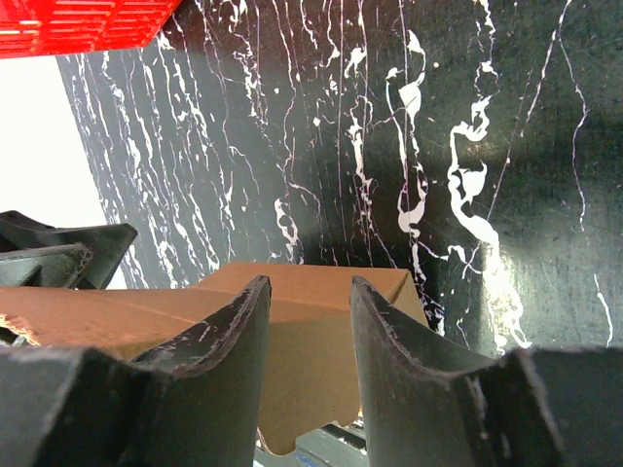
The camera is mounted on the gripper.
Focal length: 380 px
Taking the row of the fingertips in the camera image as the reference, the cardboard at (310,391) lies below it.
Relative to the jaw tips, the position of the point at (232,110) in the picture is higher.
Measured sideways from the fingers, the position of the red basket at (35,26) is 22.0 cm left.
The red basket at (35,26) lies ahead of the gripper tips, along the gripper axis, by 24.1 cm.
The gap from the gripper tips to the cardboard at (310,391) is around 5.1 cm.
